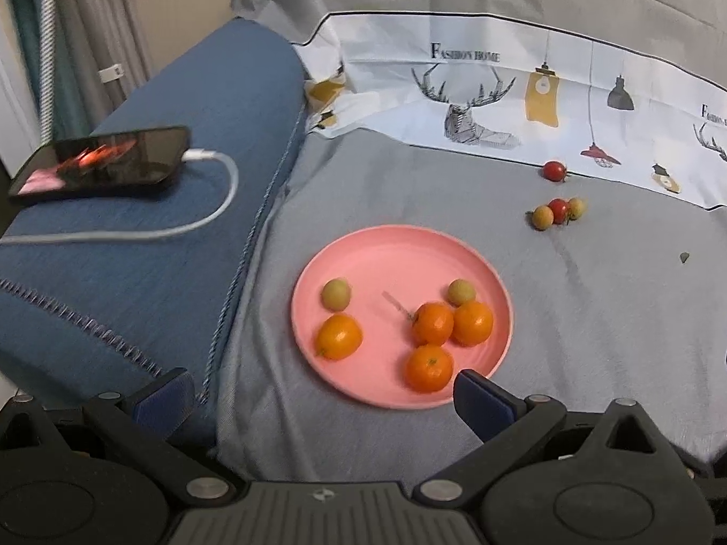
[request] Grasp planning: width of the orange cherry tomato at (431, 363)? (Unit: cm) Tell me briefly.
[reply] Width-wise, the orange cherry tomato at (431, 363) comes in at 3.9 cm.
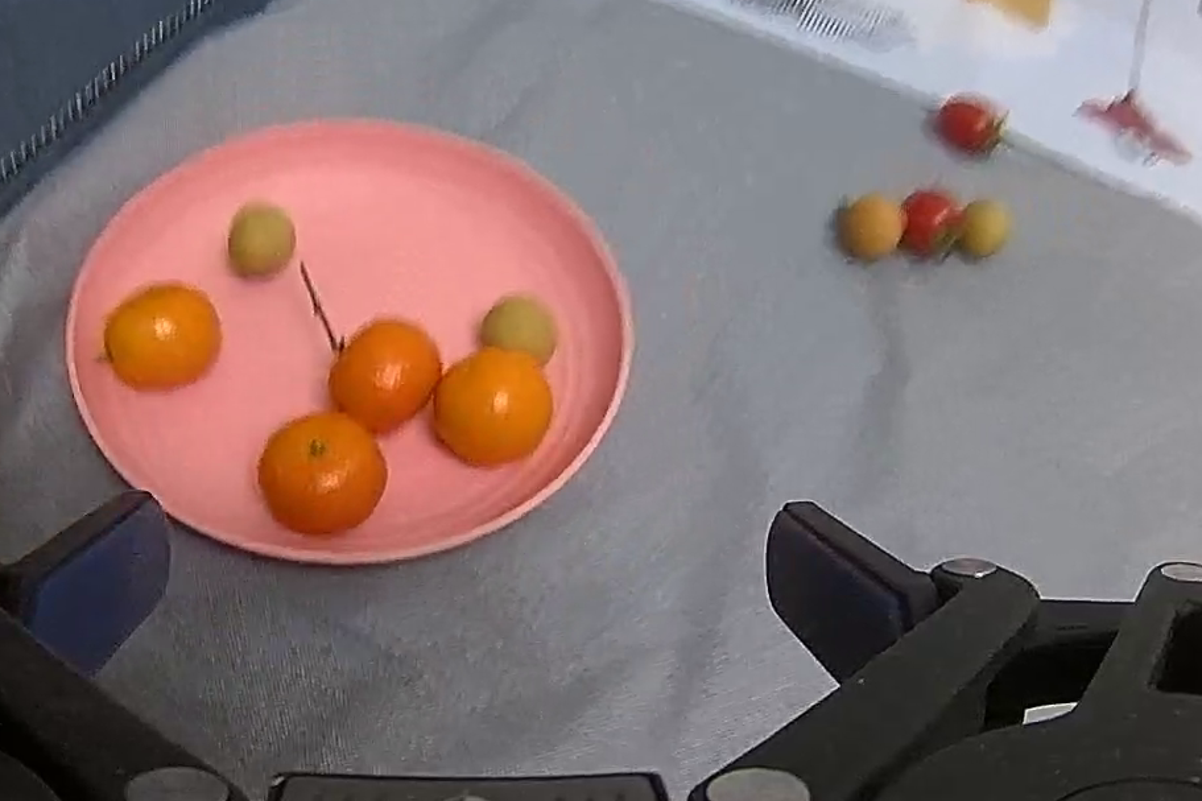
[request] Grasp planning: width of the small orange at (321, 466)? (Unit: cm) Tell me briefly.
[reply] Width-wise, the small orange at (321, 466) comes in at 3.9 cm.
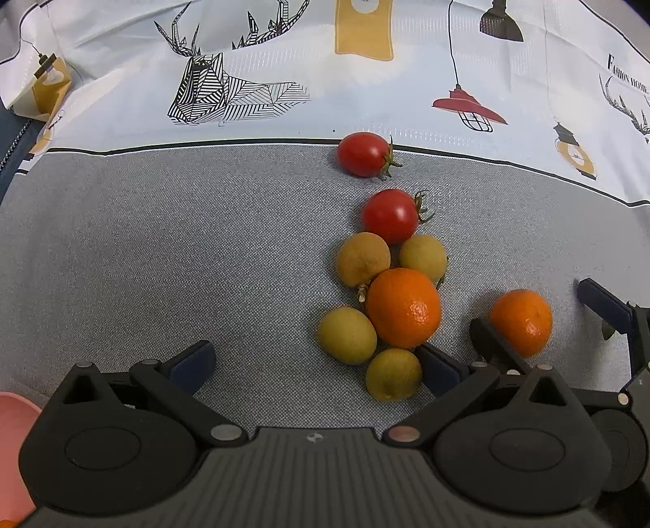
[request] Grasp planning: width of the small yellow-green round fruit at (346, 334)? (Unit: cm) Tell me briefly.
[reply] Width-wise, the small yellow-green round fruit at (346, 334) comes in at 3.0 cm.
